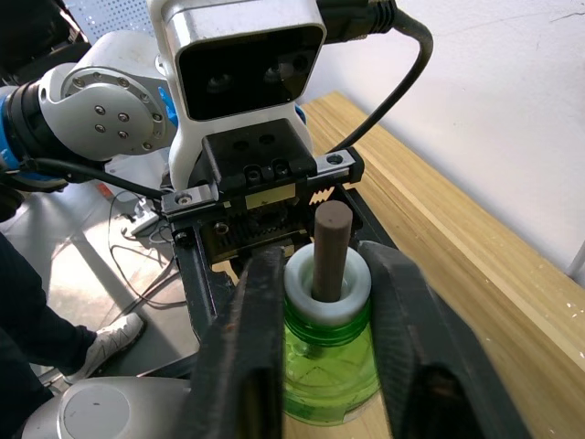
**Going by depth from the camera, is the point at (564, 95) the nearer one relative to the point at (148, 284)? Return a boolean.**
true

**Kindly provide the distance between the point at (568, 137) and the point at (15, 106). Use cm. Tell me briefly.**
Going straight from the point at (568, 137) to the point at (15, 106) covers 36.4 cm.

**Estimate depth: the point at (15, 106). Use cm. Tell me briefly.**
The point at (15, 106) appears at a camera distance of 20.0 cm.

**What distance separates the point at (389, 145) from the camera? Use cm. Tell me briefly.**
Seen from the camera, the point at (389, 145) lies at a depth of 46.6 cm.

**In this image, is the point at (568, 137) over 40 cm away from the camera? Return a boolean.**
false

